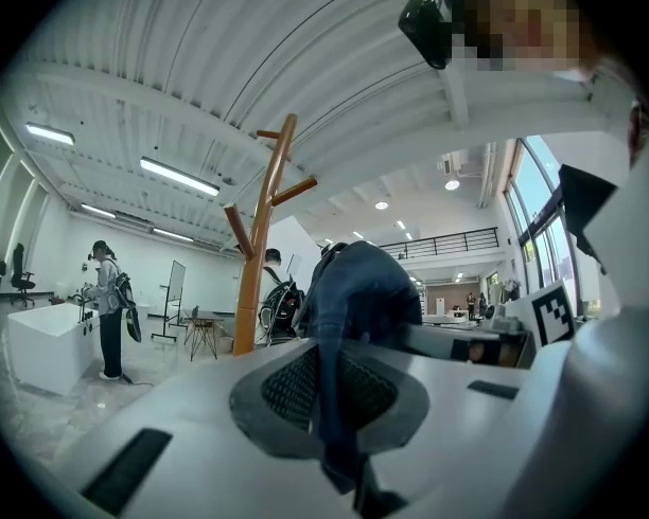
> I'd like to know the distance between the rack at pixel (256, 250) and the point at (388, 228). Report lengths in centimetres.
about 843 cm
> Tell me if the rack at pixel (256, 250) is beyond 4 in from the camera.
yes
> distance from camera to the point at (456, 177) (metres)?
about 4.91 m
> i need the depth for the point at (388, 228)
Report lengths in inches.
about 307 in
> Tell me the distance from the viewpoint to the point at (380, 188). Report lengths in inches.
about 262 in
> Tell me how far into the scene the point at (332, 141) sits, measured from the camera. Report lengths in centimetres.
about 160 cm
